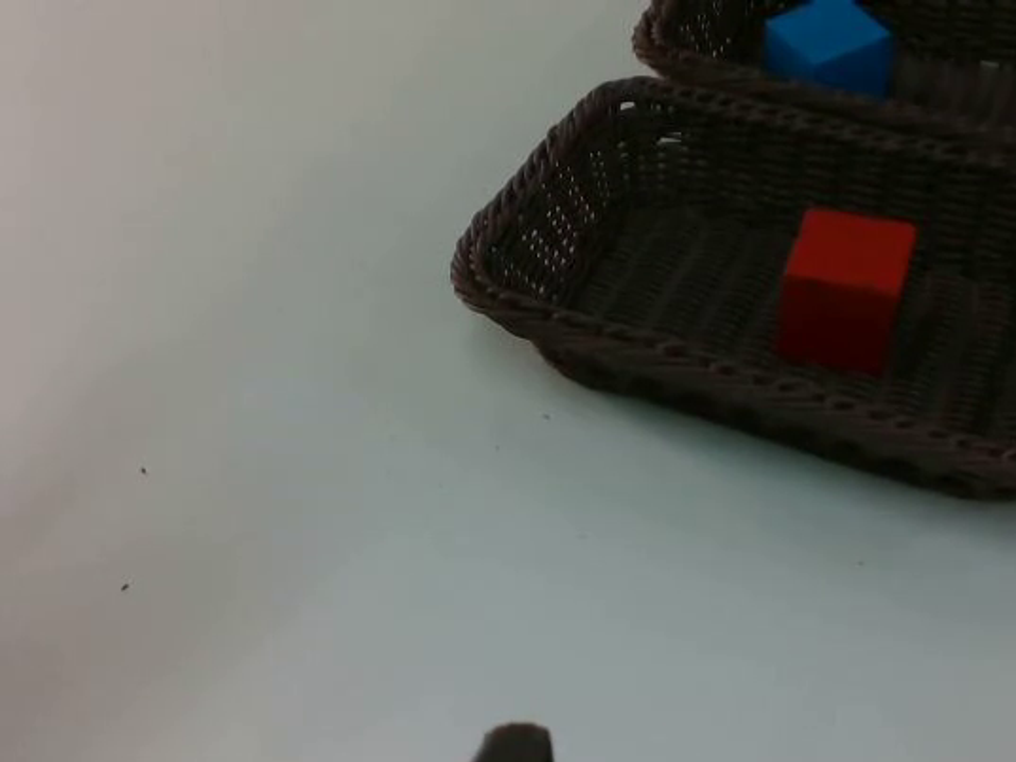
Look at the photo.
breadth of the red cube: 1.9 inches
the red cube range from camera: 19.2 inches
